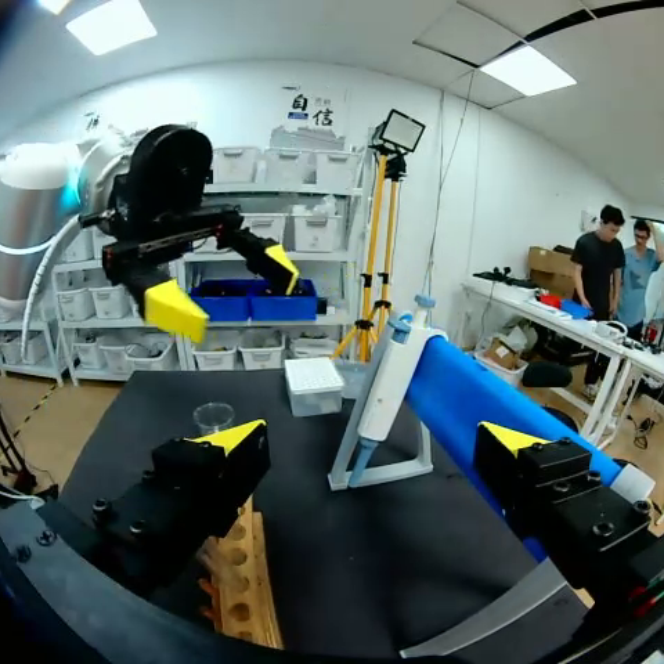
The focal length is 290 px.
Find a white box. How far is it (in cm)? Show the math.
Location: (311, 378)
Edge pixels: (289, 389), (344, 382)
Span in pixels = sqrt((344 - 289)^2 + (389 - 382)^2) = 55 px
True span ≈ 10.7 cm
Depth = focal length * true span / span in pixels = 290 * 10.7 / 55 = 56.4 cm
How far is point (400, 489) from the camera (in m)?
0.389
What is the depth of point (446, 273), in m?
2.683
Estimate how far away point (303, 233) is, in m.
1.631
